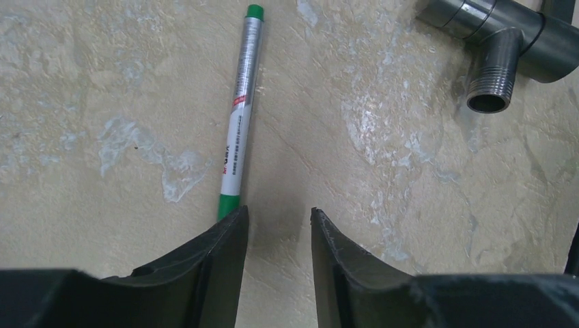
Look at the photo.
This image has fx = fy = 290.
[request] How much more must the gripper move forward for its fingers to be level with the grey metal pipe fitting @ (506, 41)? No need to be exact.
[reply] 0.07 m.
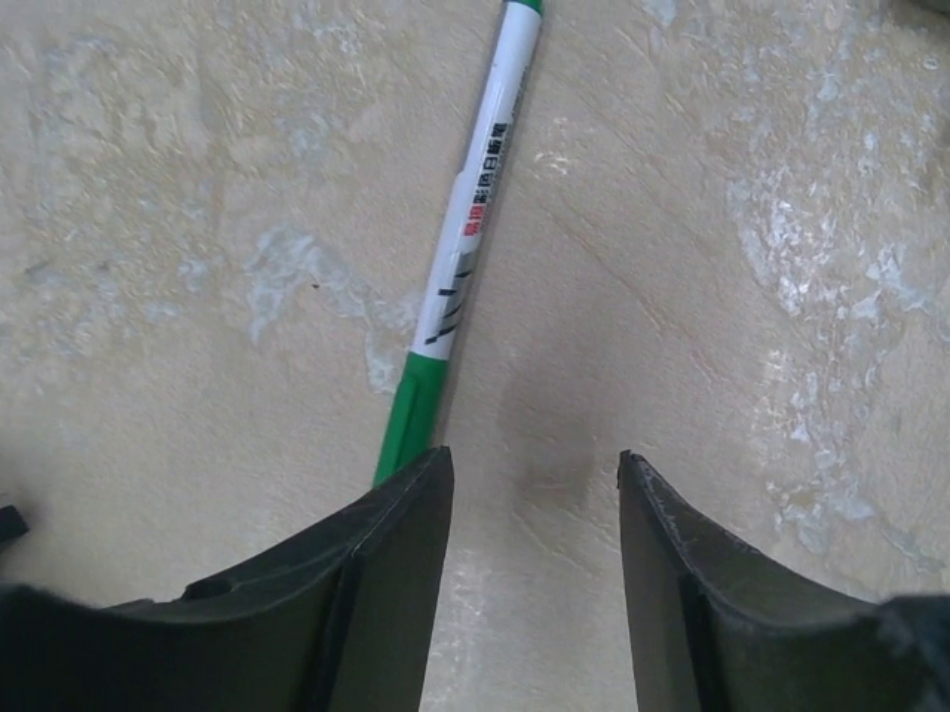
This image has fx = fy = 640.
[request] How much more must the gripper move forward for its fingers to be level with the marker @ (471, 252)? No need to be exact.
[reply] 0.05 m.
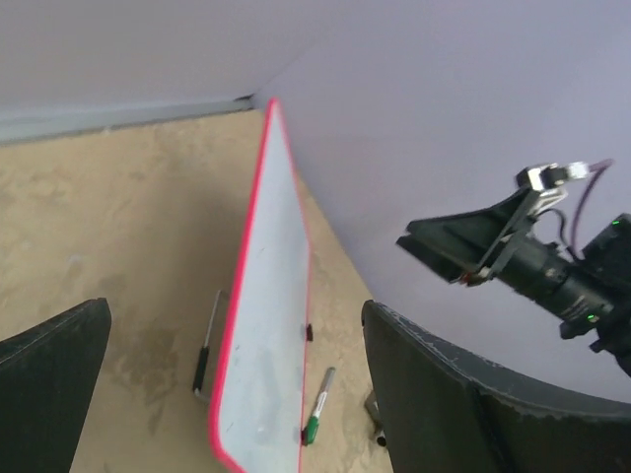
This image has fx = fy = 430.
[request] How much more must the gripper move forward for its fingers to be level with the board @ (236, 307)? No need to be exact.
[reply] 0.10 m.
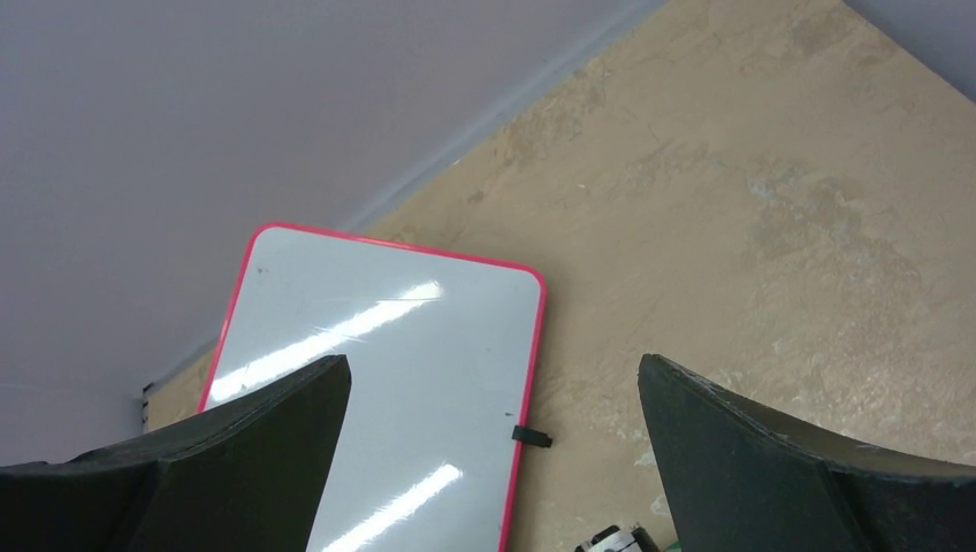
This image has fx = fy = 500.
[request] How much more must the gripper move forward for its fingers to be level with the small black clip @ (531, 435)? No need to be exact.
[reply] 0.13 m.
